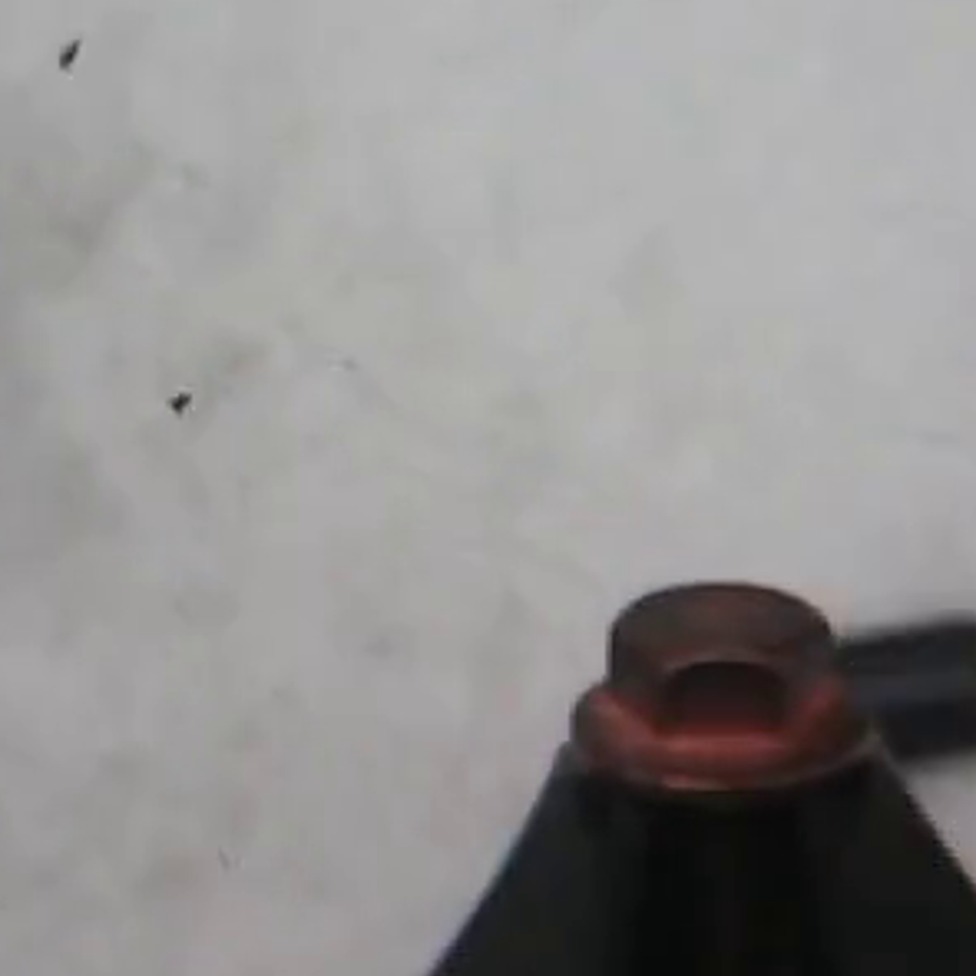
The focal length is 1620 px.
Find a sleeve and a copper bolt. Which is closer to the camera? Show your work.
Sleeve: pixel (934, 679), depth ≈ 22.9 cm
Copper bolt: pixel (709, 693), depth ≈ 9.9 cm
Compare the depths: 9.9 < 22.9
Closer: copper bolt
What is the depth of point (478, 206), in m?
0.251
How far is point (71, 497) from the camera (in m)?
0.248
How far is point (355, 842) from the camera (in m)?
0.242
